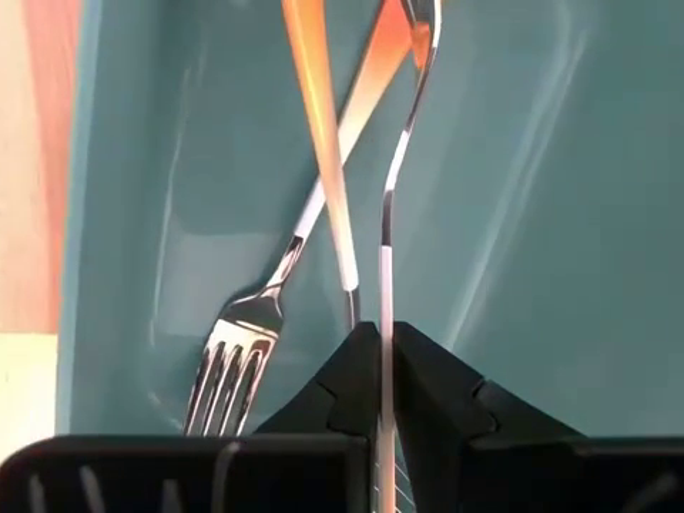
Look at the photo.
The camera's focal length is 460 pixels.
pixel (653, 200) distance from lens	125 mm
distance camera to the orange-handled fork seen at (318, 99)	110 mm
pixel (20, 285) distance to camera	130 mm
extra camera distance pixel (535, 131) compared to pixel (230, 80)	27 mm
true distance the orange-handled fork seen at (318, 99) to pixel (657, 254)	100 mm
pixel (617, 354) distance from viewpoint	131 mm
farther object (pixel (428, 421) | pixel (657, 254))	pixel (657, 254)
